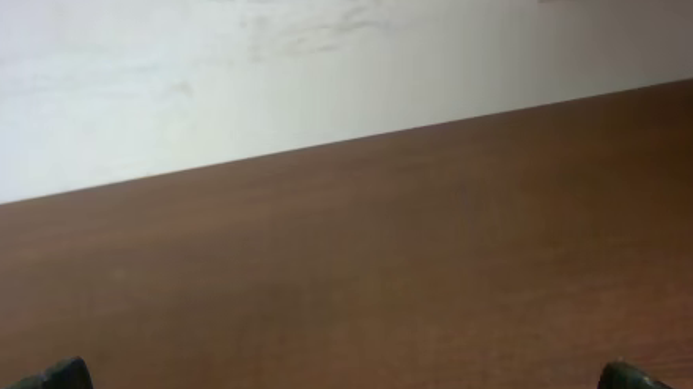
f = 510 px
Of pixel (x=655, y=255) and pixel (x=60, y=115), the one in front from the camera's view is pixel (x=655, y=255).
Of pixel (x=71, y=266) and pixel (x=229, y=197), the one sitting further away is pixel (x=229, y=197).
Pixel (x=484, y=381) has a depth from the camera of 11.7 inches.
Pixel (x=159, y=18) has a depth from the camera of 21.3 inches.
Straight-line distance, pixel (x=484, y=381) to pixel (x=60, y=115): 20.6 inches.
